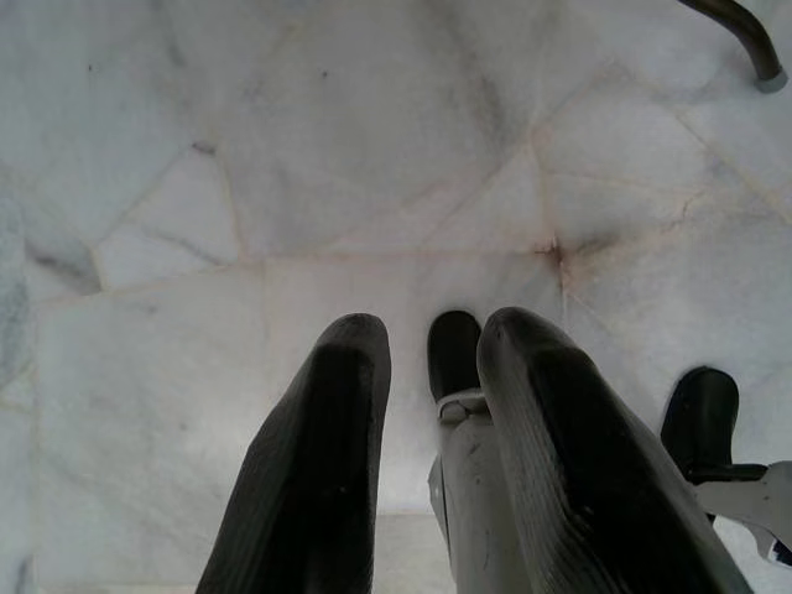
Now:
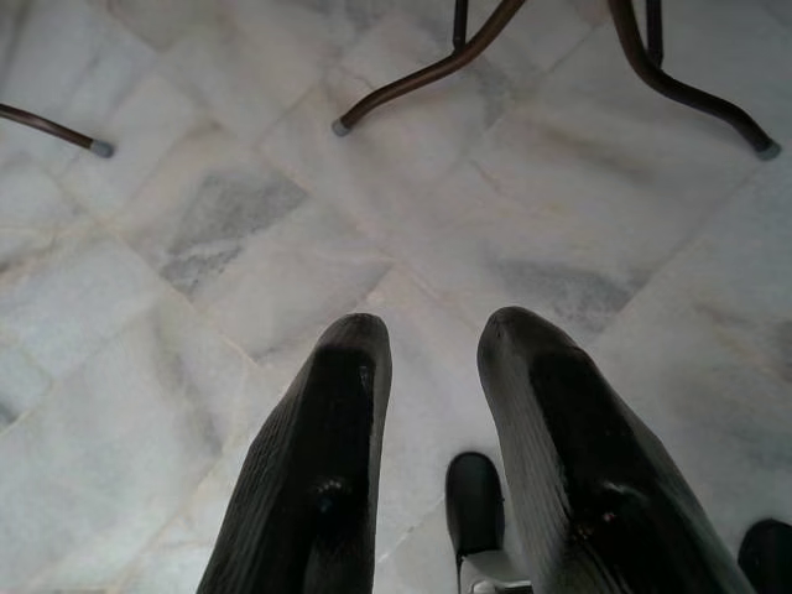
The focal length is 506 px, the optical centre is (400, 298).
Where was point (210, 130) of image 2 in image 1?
out of view
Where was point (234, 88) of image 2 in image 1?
out of view
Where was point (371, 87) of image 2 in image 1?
out of view
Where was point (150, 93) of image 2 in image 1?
out of view
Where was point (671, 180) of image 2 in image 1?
out of view
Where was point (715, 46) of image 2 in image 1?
out of view
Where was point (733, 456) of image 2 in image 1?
out of view
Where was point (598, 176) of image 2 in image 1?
out of view
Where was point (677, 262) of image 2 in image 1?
out of view
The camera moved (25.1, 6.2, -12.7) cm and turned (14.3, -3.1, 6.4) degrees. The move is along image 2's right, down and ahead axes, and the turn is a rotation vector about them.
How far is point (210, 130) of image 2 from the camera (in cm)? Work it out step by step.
In image 1: out of view, so can't triangulate
Depth by eye ≈ 87.7 cm
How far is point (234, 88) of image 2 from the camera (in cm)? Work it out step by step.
In image 1: out of view, so can't triangulate
Depth by eye ≈ 89.2 cm
